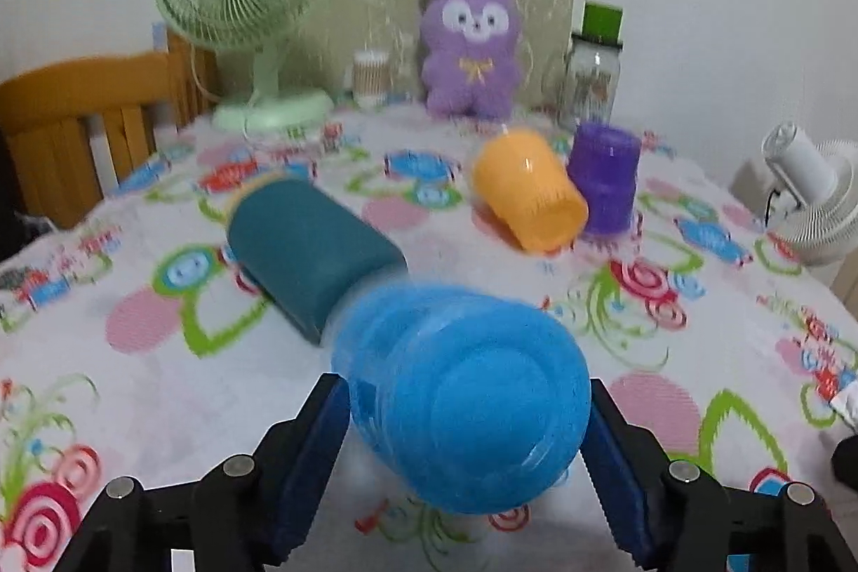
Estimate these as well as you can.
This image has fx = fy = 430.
depth from camera for the green lid at (599, 18)
Answer in mm. 470
Who's closer to the camera, the light blue cup at (471, 389) or the orange cup at (521, 180)? light blue cup
Give me the width of the orange cup at (521, 180), please. Answer in mm. 60
From end to end, how long is the orange cup at (521, 180)? Answer in mm. 93
What's the depth of the purple cup at (602, 154) in this frame? Answer in mm. 295
how far is the green lid at (599, 18) from the purple cup at (602, 154) in real life
Answer in mm. 308
